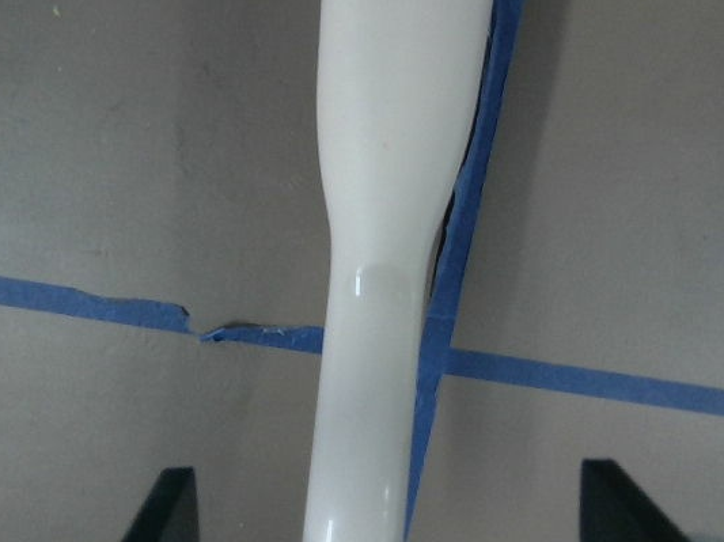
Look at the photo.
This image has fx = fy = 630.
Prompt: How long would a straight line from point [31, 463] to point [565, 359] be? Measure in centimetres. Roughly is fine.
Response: Approximately 19 centimetres.

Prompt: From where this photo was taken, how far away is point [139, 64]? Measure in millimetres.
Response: Approximately 188 millimetres.

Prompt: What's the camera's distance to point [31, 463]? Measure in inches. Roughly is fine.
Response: Approximately 9 inches.

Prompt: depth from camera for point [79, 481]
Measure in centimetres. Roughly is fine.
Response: Approximately 23 centimetres.

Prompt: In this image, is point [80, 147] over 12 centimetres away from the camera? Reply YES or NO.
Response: YES.

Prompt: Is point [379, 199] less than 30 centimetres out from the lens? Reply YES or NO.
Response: YES.

